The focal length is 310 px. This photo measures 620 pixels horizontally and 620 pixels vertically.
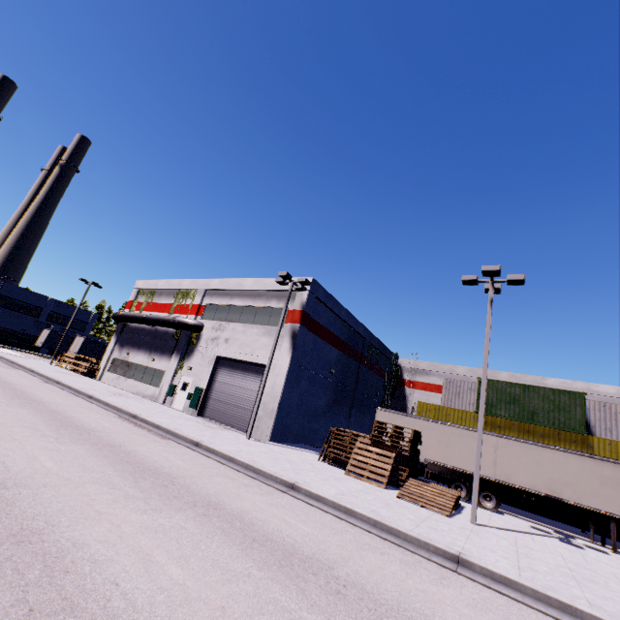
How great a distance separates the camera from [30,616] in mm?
3258

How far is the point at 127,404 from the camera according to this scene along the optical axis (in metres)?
18.6

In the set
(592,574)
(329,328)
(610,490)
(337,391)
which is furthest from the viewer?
(337,391)

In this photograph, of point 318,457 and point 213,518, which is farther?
point 318,457

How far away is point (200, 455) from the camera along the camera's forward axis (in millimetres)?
11938

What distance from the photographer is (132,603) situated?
380 cm

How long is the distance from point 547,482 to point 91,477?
2105cm

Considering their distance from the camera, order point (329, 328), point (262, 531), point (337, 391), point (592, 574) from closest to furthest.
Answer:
point (262, 531) → point (592, 574) → point (329, 328) → point (337, 391)

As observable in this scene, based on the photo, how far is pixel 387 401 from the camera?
36312 mm

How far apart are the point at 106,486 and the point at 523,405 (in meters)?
25.1

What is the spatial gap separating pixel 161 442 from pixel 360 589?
9.88 m

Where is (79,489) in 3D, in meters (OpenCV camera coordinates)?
(-4.80, 3.75, 6.46)

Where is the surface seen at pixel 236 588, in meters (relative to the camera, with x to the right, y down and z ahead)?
(-1.08, 4.12, 4.59)

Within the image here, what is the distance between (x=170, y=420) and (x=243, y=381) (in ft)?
19.8

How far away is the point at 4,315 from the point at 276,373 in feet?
176

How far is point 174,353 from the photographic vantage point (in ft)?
85.7

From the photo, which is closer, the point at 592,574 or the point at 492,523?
the point at 592,574

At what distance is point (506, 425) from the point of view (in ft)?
73.5

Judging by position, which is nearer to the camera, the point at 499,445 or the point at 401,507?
the point at 401,507

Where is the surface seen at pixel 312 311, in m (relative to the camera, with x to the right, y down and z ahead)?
(0.17, 0.10, 22.22)

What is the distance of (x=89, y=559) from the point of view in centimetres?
439

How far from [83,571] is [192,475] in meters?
5.45

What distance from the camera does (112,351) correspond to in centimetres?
3153
